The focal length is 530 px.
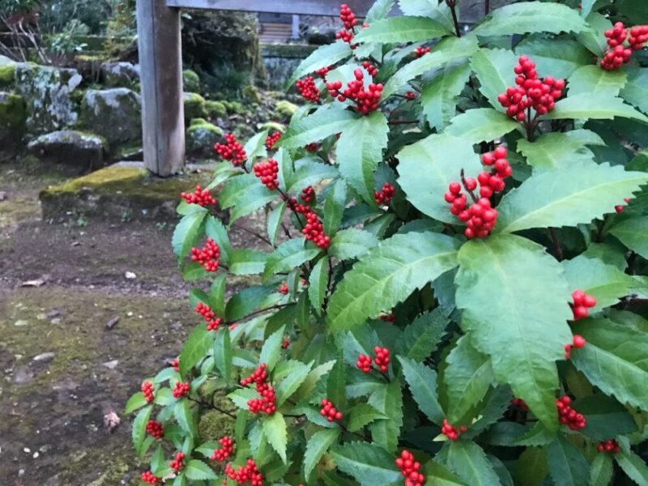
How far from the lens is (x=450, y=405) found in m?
0.69

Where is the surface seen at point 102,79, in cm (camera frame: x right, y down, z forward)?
(-257, -189, 618)

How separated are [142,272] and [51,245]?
0.94 m

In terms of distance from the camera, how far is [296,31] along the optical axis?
1244 cm

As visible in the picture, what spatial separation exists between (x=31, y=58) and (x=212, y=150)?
4.04 meters

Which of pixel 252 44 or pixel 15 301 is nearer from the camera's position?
pixel 15 301

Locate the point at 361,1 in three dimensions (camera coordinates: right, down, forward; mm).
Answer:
(244, -1566, 3451)

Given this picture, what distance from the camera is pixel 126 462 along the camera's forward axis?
6.77 feet

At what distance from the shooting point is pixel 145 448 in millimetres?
1709

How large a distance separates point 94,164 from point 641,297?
5.75 m

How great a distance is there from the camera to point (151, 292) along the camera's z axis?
3500mm

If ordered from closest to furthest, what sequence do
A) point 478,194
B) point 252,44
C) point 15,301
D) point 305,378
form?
point 478,194 < point 305,378 < point 15,301 < point 252,44

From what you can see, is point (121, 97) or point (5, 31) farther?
point (5, 31)

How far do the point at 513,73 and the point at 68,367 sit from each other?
2559 mm

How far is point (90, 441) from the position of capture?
219 cm

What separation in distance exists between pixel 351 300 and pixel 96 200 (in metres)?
4.20

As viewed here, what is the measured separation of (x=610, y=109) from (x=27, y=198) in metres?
5.49

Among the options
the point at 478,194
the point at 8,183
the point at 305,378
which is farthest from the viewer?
the point at 8,183

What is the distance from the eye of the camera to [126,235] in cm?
423

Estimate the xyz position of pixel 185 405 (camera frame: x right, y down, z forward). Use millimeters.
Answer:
(-418, 489, 1604)

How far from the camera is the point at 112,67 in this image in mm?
6047

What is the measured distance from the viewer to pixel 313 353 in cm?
137
